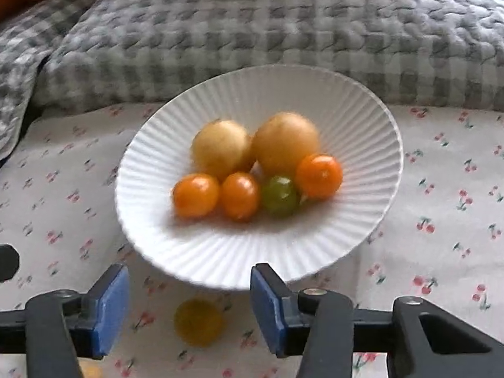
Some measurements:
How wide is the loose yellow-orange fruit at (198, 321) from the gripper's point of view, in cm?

3.4 cm

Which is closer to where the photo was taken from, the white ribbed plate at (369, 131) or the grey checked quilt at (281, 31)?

the white ribbed plate

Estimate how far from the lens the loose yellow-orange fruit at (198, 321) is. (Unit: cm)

26.5 cm

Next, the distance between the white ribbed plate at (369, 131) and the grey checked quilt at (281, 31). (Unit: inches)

5.4 in

